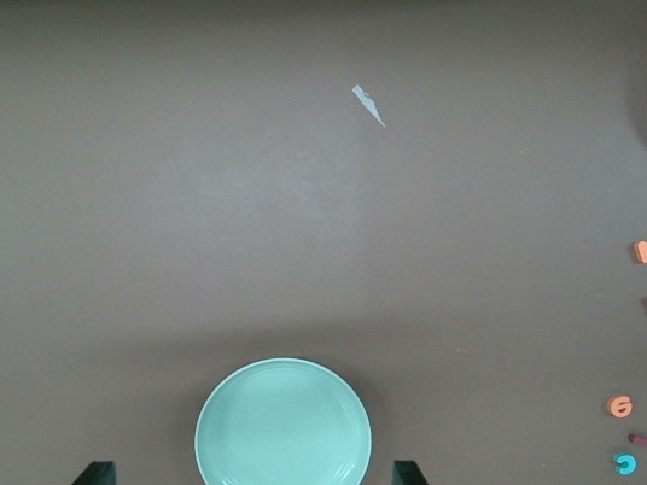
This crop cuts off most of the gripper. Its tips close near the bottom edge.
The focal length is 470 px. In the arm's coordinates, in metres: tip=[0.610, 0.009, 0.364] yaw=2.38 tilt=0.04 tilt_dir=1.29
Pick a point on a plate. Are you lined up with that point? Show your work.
Plate: at (283, 431)
Going straight down, the gripper lands at: (270, 310)
Error right in the image ≈ 0.012 m
Error up in the image ≈ -0.140 m
Image right, in the arm's axes = (cos(yaw), sin(yaw)) = (cos(2.38), sin(2.38)) = (-0.724, 0.690)
Image up, in the arm's axes = (-sin(yaw), cos(yaw)) = (-0.690, -0.724)
Move = error right × image right + error up × image up = 0.012 × (-0.724, 0.690) + (-0.140) × (-0.690, -0.724) = (0.088, 0.110) m
Goal = tip + move = (0.610, 0.009) + (0.088, 0.110) = (0.698, 0.119) m
Distance to move = √(0.088² + 0.110²) = 0.141 m
Lined up (within 0.02 m)? 0.141 ≥ 0.02, so no
